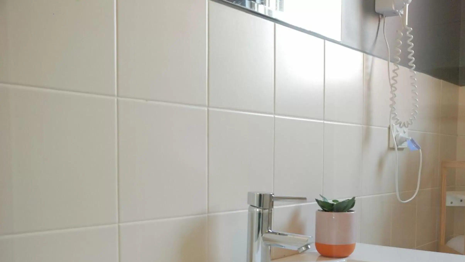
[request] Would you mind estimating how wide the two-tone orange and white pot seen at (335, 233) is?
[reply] 8 centimetres.
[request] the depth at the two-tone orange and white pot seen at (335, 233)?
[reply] 152 centimetres.
